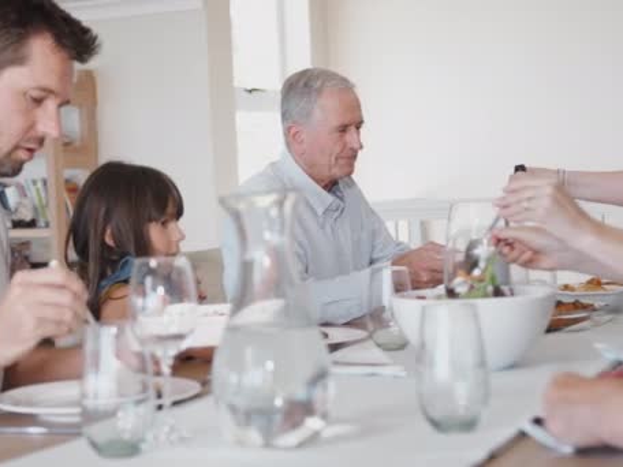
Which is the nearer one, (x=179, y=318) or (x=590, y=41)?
(x=179, y=318)

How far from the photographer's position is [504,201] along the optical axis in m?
1.55

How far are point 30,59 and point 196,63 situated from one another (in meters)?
2.37

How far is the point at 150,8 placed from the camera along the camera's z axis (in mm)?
4090

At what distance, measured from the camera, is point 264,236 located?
1.00 m

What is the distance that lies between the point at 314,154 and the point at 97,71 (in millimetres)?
1684

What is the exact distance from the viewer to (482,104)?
4.90 m

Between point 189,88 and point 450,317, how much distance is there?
320cm

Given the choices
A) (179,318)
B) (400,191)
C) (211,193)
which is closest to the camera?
(179,318)

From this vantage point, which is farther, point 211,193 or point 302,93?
point 211,193

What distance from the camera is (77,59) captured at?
1.82 meters

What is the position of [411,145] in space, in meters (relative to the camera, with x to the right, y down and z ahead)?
(0.52, -0.46, 5.05)

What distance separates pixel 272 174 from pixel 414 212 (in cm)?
216

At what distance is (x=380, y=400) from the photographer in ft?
4.05

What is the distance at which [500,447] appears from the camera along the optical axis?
3.30 ft

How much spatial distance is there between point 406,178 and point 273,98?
82cm

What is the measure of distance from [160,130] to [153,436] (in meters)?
3.16

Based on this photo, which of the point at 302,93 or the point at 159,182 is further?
the point at 302,93

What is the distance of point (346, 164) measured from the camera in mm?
2910

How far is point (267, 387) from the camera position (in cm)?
96

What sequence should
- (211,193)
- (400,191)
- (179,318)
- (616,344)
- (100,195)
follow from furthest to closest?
1. (400,191)
2. (211,193)
3. (100,195)
4. (616,344)
5. (179,318)

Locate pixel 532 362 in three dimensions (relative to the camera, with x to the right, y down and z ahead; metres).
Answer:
(0.34, 0.20, 1.48)

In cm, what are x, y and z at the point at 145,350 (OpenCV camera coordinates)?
(-18, 12, 103)
